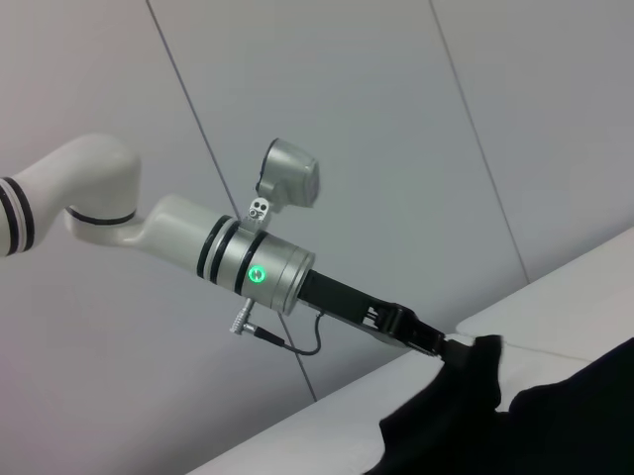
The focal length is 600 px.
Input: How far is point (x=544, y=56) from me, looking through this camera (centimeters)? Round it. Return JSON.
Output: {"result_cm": 94}
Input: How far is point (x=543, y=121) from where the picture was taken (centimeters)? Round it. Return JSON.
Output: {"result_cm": 94}
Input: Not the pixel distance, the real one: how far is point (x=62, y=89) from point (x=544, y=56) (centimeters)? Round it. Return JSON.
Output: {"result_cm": 70}
